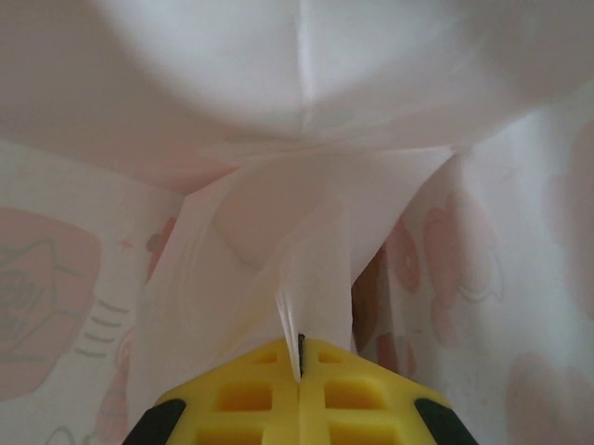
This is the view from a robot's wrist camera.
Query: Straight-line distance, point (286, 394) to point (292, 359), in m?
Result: About 0.012 m
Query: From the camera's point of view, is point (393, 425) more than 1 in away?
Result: Yep
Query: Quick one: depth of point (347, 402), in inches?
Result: About 2.8 in
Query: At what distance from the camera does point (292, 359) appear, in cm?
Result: About 7.7 cm
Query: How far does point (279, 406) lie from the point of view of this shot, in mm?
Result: About 62 mm
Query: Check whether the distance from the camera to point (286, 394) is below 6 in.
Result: Yep
